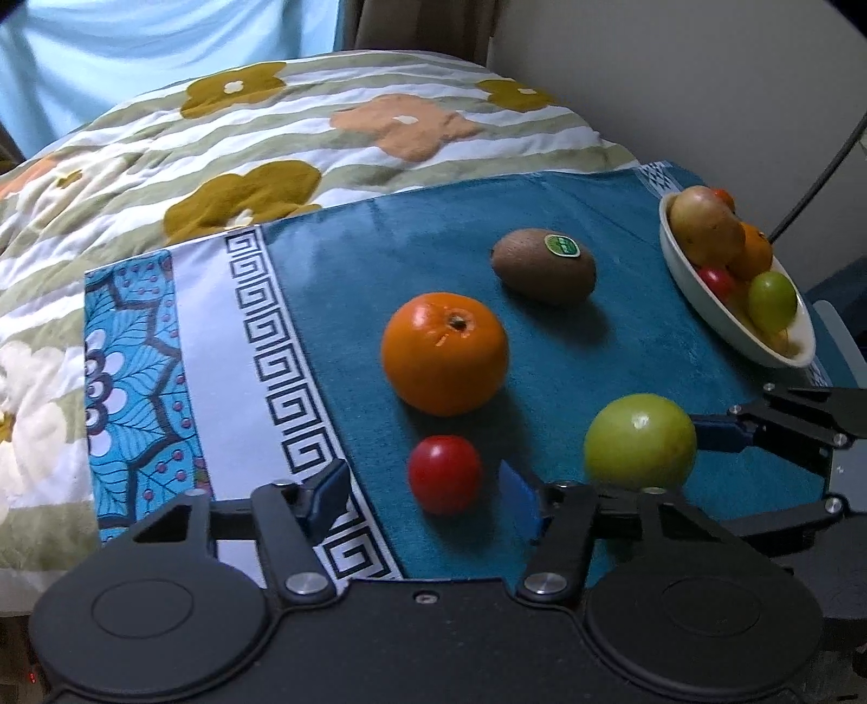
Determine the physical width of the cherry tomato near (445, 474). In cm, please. 3.1cm
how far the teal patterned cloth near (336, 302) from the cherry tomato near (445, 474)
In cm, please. 11.6cm
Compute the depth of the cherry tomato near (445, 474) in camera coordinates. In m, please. 0.158m
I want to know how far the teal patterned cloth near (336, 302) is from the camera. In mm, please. 220mm
